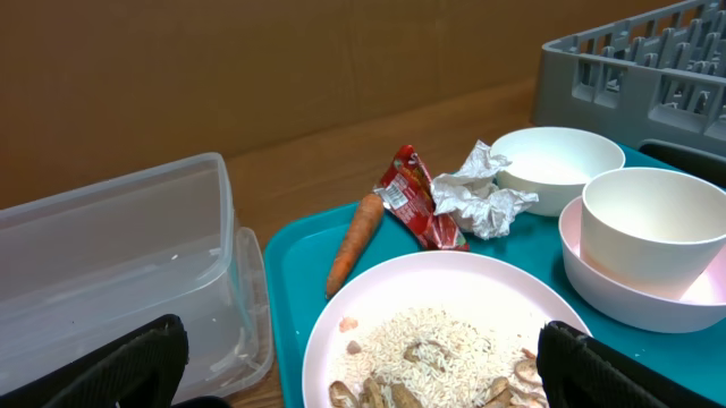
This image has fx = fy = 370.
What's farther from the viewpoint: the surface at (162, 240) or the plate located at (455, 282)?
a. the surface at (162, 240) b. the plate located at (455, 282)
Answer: a. the surface at (162, 240)
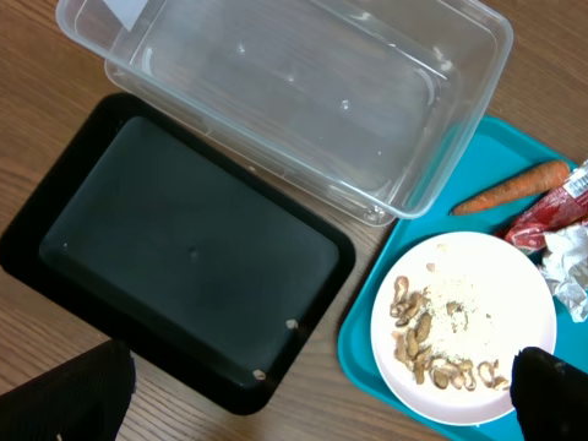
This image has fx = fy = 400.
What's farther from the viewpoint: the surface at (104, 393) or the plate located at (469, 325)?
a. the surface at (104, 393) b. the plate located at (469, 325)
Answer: b. the plate located at (469, 325)
